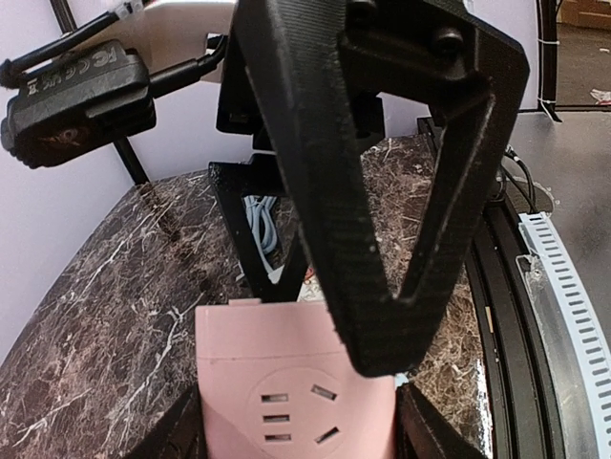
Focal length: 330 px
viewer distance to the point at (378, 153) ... 552 mm.
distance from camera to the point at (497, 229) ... 341 mm.
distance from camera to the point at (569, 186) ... 348 mm.
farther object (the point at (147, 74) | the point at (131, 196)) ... The point at (131, 196).
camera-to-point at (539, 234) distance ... 310 mm.
